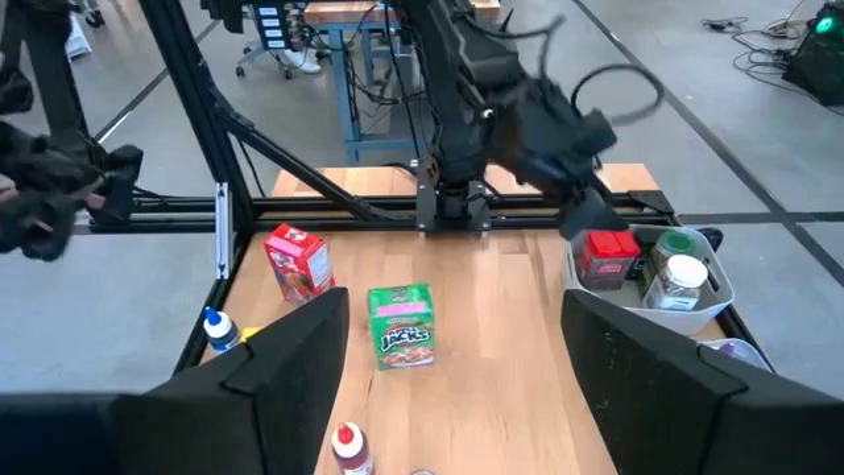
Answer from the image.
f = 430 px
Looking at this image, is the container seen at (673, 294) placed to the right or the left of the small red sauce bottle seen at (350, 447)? right
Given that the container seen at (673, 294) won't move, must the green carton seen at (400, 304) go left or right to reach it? right
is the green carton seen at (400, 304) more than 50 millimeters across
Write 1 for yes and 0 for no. 1
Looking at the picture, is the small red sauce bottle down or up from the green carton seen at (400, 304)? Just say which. down
